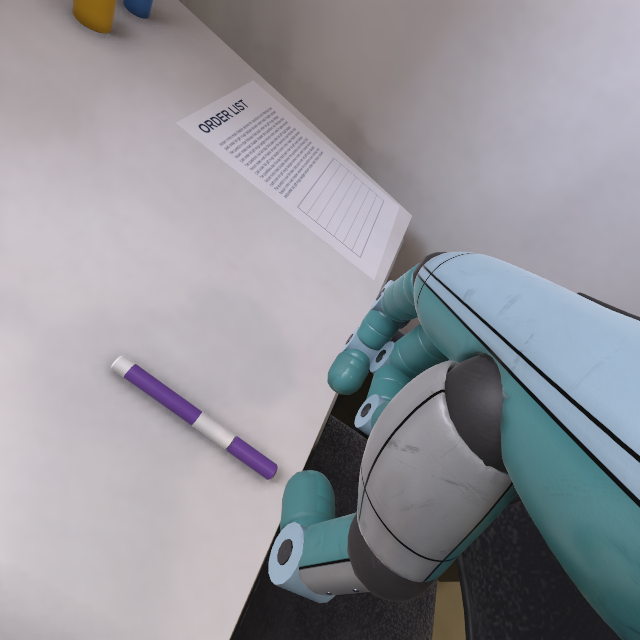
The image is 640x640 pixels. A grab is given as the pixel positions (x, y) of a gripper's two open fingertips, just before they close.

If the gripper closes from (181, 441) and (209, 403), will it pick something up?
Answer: Yes

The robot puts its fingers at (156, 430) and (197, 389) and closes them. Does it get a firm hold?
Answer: Yes

